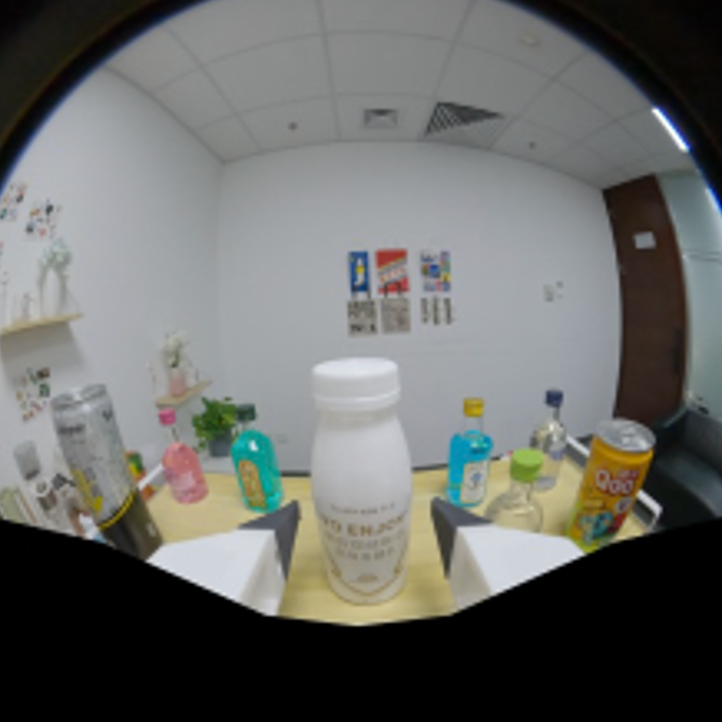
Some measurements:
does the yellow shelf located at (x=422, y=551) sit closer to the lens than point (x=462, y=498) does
yep

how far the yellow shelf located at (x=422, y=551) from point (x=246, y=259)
~6.7 ft

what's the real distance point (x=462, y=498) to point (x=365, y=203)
~6.5 ft

